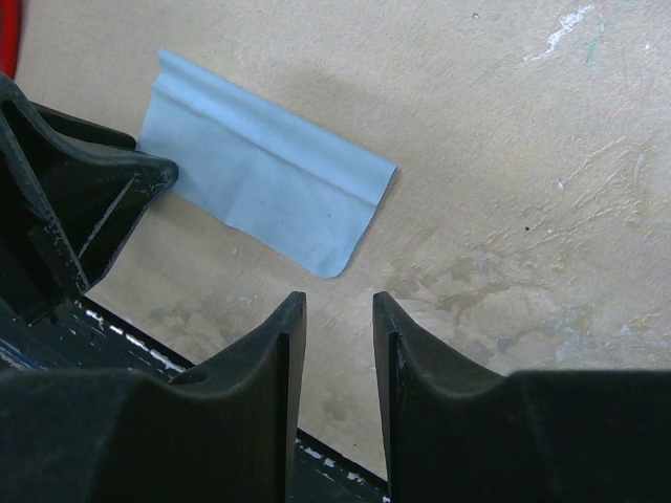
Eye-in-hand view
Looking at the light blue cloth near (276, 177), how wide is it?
6.7 cm.

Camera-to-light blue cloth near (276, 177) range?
20.9 cm.

